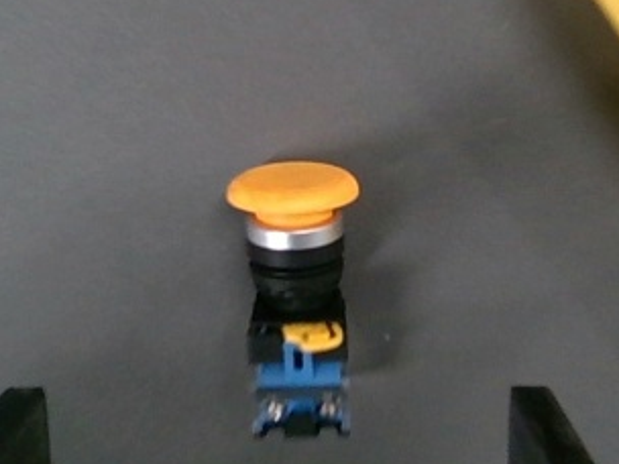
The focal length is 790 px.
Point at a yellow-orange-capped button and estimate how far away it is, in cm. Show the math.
Location: (284, 194)
Edge pixels: (227, 195), (357, 195)
Apparent size = 357 - 227 = 130 px
Actual size ≈ 3.8 cm
Distance = focal length × actual size / apparent size = 790 × 3.8 / 130 = 23.1 cm
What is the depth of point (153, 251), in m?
0.26
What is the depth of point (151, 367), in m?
0.27
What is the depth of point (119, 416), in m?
0.27
